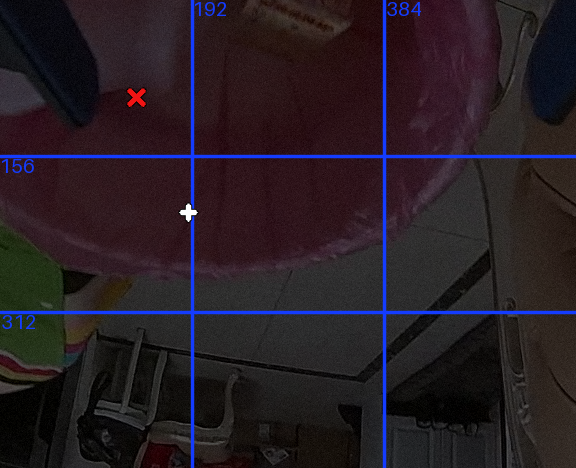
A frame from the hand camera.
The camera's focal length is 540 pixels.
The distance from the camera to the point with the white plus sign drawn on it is 290 millimeters.
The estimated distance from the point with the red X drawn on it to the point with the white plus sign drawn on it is 78 millimeters.
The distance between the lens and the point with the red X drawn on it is 301 millimeters.
